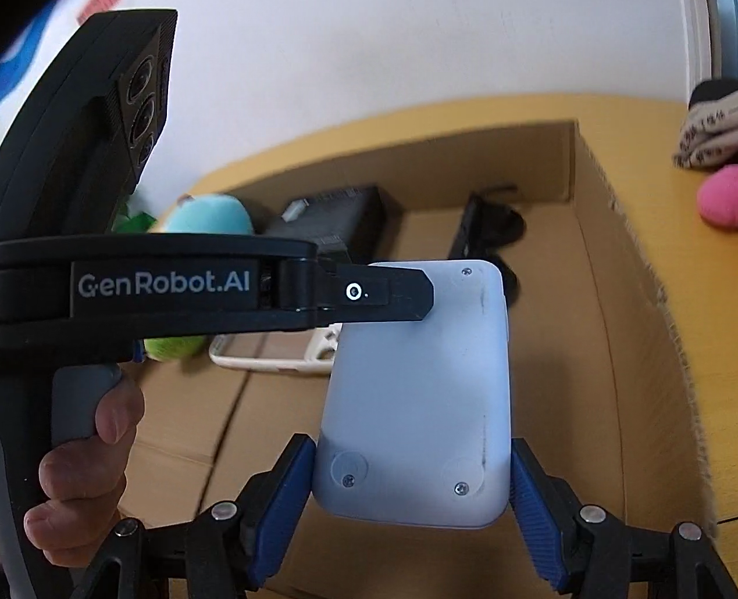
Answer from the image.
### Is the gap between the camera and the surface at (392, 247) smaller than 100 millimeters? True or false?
false

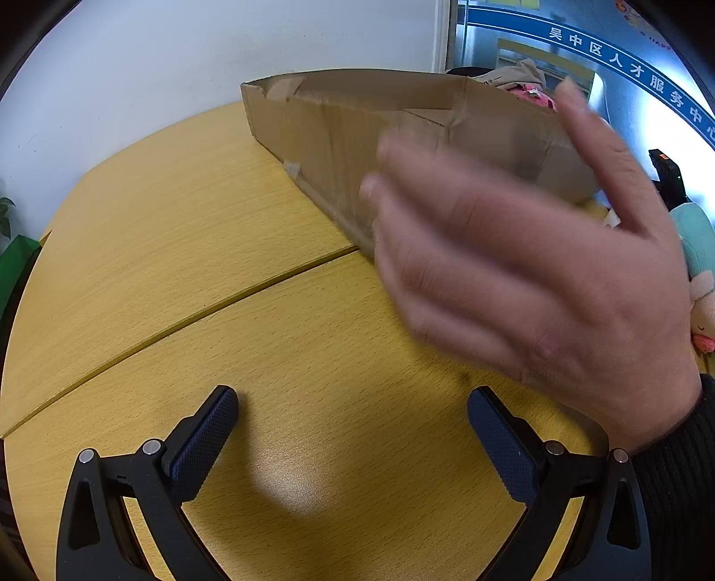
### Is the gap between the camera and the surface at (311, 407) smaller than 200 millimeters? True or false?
true

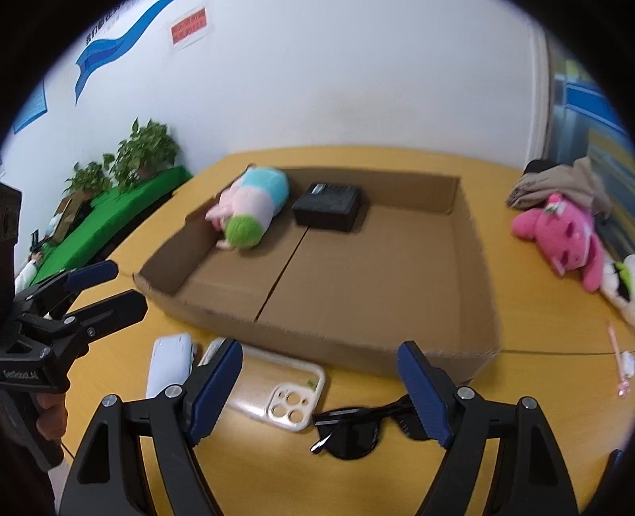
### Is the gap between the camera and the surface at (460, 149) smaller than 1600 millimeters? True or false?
true

